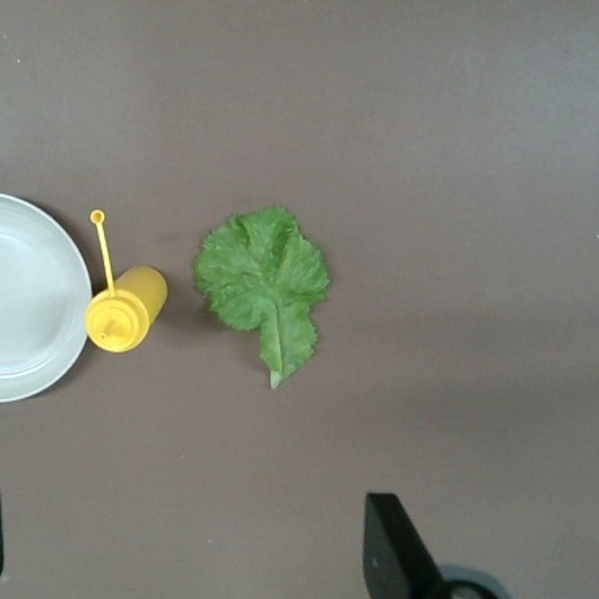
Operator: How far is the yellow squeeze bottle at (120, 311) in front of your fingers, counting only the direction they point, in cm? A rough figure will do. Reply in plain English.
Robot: Measured along the approach axis, the fingertips are short of the yellow squeeze bottle at (120, 311) by 28 cm.
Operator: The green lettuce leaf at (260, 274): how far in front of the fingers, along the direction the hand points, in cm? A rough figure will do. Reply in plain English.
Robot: Along the gripper's pointing direction, the green lettuce leaf at (260, 274) lies ahead of the fingertips by 41 cm.
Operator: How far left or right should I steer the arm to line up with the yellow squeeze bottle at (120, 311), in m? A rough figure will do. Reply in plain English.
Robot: Laterally, the yellow squeeze bottle at (120, 311) lies away from the gripper tips by 0.06 m to the left.
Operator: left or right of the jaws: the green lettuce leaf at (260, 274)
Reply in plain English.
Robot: Compared with the jaws, the green lettuce leaf at (260, 274) is off to the right.
